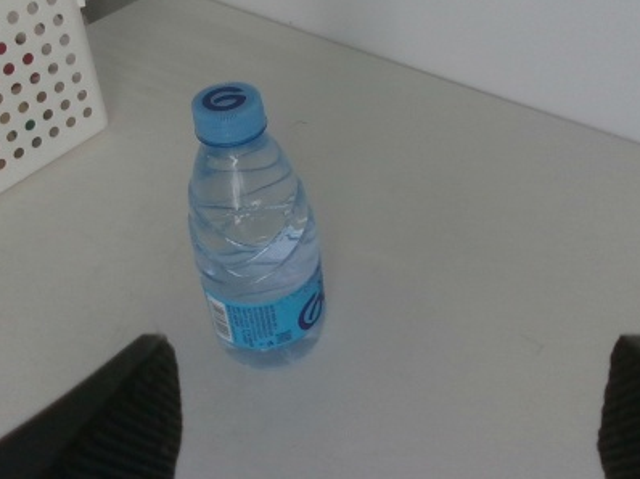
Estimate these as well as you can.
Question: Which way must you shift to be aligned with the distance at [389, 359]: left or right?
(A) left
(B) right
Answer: (B)

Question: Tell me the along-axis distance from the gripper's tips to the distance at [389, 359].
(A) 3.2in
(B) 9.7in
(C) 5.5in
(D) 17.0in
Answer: (B)

